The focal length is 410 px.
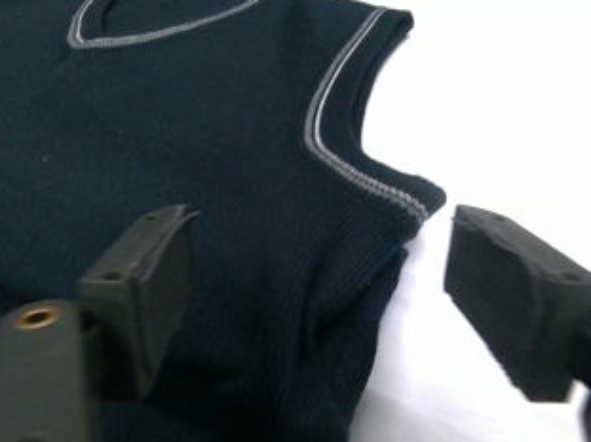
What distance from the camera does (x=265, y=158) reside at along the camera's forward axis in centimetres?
19.7

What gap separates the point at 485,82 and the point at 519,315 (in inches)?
8.34

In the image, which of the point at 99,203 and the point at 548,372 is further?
the point at 99,203

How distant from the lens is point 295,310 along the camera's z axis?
0.469 feet

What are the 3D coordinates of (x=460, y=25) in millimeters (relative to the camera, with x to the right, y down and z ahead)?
(120, -142, 301)

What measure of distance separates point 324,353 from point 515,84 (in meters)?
0.21

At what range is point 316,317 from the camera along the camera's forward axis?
14.4cm

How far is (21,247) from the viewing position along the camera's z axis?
168mm

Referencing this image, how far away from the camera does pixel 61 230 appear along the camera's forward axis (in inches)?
6.81

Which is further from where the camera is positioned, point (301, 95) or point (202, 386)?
point (301, 95)

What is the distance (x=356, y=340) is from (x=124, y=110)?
0.565 ft

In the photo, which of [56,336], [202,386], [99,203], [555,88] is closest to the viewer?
[56,336]

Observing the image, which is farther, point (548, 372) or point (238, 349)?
point (238, 349)

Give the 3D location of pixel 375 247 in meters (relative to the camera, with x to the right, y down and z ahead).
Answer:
(0.032, 0.011, 0.166)

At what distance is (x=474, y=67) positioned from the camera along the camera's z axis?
0.861 feet

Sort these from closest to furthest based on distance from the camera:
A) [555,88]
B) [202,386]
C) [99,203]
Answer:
[202,386] < [99,203] < [555,88]

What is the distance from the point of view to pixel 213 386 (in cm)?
12.9

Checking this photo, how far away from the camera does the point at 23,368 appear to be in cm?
5.7

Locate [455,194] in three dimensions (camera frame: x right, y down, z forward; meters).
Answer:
(0.075, -0.012, 0.195)

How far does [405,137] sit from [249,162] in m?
0.09

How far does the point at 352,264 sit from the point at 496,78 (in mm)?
172

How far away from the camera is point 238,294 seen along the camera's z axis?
0.15m
